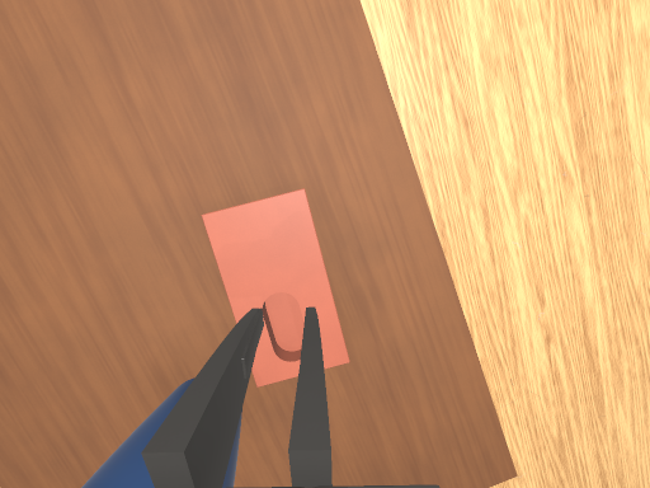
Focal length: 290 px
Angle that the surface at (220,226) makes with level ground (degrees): 0
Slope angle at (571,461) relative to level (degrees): 0
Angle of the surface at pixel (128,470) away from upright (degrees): 5
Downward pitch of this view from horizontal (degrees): 81
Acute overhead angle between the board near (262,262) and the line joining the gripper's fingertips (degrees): 77
